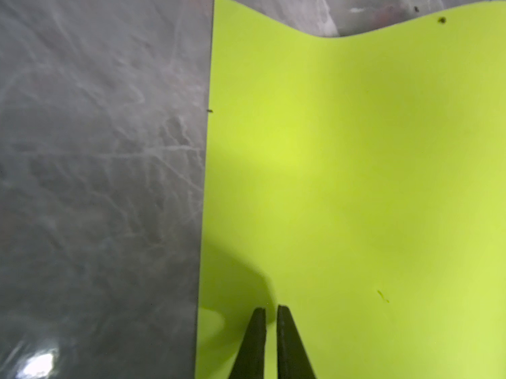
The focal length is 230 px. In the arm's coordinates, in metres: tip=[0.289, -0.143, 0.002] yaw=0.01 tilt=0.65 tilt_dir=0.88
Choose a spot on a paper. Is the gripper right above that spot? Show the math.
Paper: at (365, 172)
Going straight down, the gripper lands at: (275, 317)
Gap right in the image ≈ 0.042 m
Gap up in the image ≈ 0.059 m
Image right, in the arm's axes = (cos(yaw), sin(yaw)) = (cos(0.01), sin(0.01)) = (1.000, 0.010)
Image up, in the arm's axes = (-sin(yaw), cos(yaw)) = (-0.010, 1.000)
Move = gap right × image right + gap up × image up = 0.042 × (1.000, 0.010) + 0.059 × (-0.010, 1.000) = (0.041, 0.059) m
Target = tip + move = (0.289, -0.143) + (0.041, 0.059) = (0.330, -0.084) m
Length of the move = √(0.041² + 0.059²) = 0.072 m
Lined up (within 0.02 m)? 0.072 ≥ 0.02, so no
